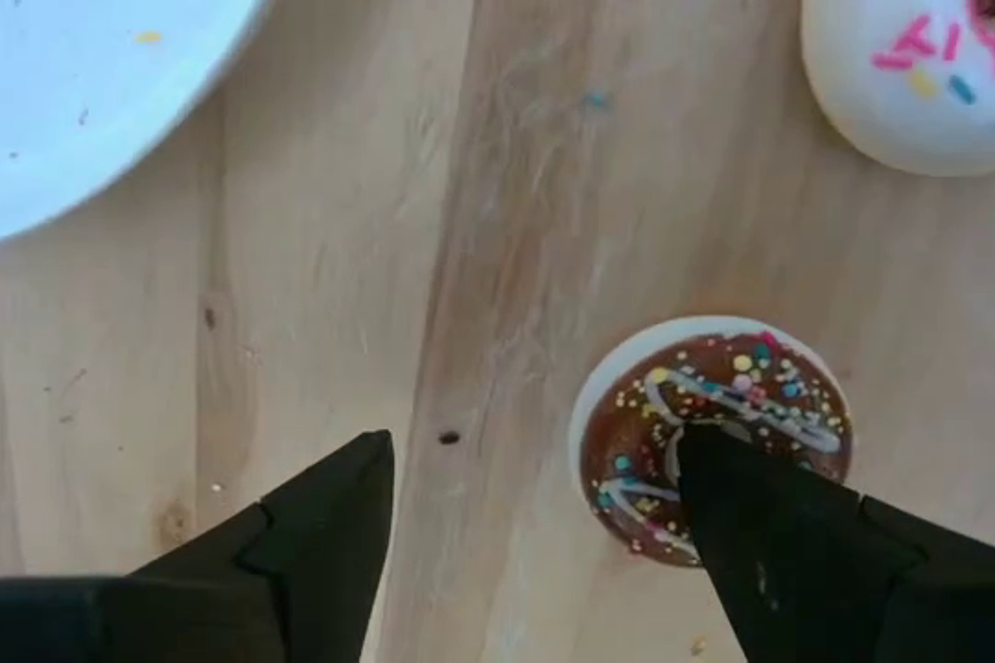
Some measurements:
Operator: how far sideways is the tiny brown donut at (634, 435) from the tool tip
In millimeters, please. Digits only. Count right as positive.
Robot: +19
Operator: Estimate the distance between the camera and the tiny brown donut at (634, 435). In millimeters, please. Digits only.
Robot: 111
